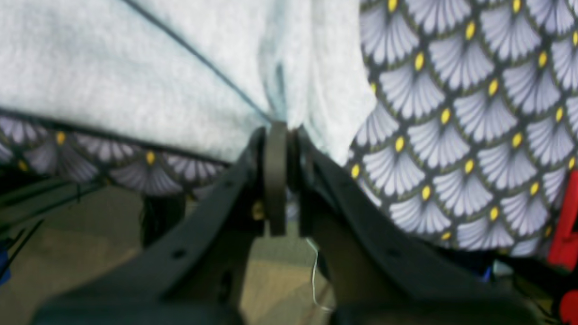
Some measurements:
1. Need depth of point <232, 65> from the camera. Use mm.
113
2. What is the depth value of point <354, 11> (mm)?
113
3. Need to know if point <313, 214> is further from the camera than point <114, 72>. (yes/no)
no
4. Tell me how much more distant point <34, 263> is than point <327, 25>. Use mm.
764
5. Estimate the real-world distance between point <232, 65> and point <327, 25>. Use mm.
45
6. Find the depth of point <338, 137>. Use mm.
116
